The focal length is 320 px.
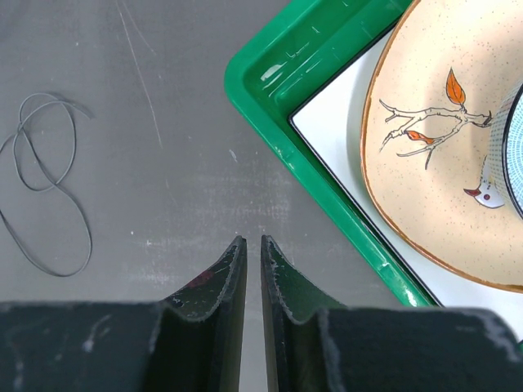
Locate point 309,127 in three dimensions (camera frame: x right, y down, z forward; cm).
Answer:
(3.1, -4.7, 21.0)

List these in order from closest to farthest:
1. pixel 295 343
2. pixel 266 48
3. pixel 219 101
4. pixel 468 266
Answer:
1. pixel 295 343
2. pixel 266 48
3. pixel 468 266
4. pixel 219 101

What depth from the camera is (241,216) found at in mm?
255

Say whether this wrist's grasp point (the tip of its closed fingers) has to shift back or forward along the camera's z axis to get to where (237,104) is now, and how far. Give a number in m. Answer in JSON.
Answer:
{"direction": "forward", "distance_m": 0.032}

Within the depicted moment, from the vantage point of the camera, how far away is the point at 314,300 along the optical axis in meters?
0.08

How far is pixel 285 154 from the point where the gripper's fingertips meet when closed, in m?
0.06

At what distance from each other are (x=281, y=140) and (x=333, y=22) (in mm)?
97

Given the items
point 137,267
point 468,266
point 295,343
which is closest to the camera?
point 295,343

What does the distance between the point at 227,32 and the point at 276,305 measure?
223 mm

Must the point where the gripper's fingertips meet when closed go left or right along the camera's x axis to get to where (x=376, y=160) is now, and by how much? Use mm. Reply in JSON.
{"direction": "right", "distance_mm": 76}

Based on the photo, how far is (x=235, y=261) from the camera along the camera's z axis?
10.8 cm

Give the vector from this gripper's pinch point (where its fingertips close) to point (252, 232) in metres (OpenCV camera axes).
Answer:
(-0.003, 0.007, 0.105)

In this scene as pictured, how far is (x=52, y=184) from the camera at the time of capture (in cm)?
28.1

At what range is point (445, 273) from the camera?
213 millimetres

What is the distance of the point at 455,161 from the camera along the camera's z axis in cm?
20.0

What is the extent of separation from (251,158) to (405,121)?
11.1 centimetres

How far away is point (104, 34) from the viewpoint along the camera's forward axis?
25.5 centimetres

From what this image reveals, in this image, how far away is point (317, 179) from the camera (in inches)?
7.04

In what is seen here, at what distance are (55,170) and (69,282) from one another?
103 millimetres

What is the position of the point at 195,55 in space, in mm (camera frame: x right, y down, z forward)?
(-50, -110, 245)

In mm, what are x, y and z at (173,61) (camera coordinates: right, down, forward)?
(-68, -107, 248)

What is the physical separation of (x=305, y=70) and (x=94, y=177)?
19.5 cm

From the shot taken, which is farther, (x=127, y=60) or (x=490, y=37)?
(x=127, y=60)

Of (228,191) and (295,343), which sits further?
(228,191)

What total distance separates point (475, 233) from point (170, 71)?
24.5cm

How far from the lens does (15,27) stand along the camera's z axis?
0.27 metres

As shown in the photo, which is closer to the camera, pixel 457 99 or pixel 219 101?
pixel 457 99
